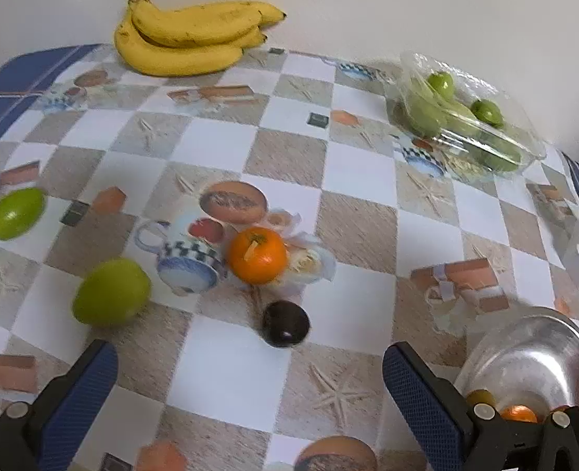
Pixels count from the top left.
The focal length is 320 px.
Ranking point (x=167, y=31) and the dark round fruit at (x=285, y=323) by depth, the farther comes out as point (x=167, y=31).
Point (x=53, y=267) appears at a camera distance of 19.5 centimetres.
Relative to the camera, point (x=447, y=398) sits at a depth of 7.6 centimetres.
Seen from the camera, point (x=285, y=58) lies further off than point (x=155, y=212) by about 15.6 centimetres.
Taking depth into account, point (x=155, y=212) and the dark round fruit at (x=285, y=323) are 13.4 centimetres apart.
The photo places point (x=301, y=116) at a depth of 31.5 centimetres.
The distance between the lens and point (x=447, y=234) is 25.8 centimetres.
